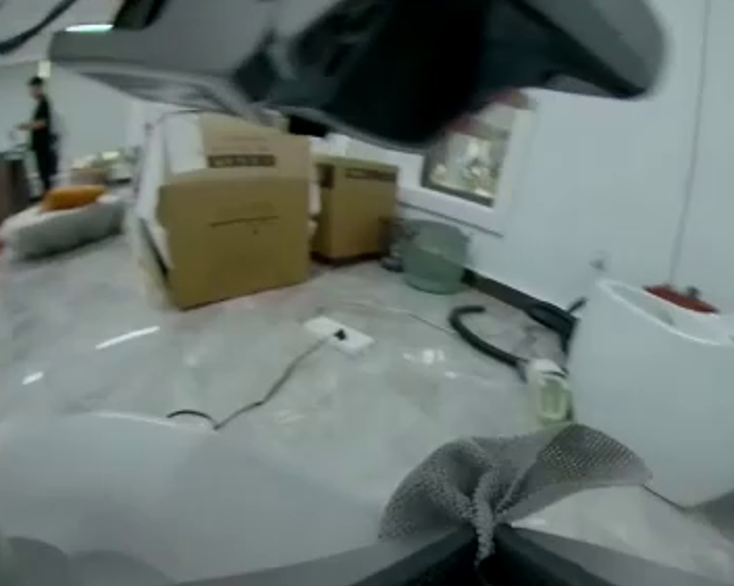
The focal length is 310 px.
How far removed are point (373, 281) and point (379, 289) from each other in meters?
0.113

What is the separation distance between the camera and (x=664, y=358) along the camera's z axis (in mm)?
458

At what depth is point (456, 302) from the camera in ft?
5.240

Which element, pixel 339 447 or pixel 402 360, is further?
pixel 402 360

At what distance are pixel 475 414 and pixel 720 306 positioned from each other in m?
1.202

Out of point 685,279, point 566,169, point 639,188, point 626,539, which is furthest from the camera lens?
point 566,169

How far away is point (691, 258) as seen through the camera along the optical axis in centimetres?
90.9

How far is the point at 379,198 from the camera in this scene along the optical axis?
1904 mm

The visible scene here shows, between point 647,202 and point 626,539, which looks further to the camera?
point 647,202

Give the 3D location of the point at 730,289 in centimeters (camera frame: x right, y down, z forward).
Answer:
(144.4, -12.4, 75.7)

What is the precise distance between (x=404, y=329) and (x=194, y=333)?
75.7 centimetres

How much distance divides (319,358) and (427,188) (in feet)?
5.958

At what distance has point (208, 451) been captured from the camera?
66.3cm

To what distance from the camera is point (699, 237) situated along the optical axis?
2.879 feet

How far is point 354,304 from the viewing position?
1.433 m

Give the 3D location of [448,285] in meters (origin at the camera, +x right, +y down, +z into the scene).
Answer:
(0.435, -0.049, 1.725)

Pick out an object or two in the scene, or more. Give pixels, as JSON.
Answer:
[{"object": "cloth", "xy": [510, 472]}]

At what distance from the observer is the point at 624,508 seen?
0.465 meters
